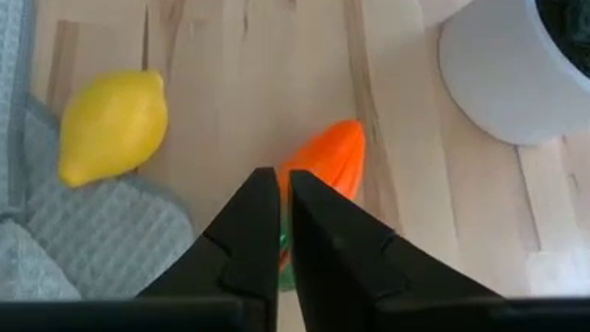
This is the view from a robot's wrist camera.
Which side of the frame should the arm head for if it wants to avoid the yellow toy lemon: right or left?
A) left
B) right
Answer: B
If the yellow toy lemon had to be moved to sit on the centre marker, should it go left or right?
A) right
B) left
Answer: A
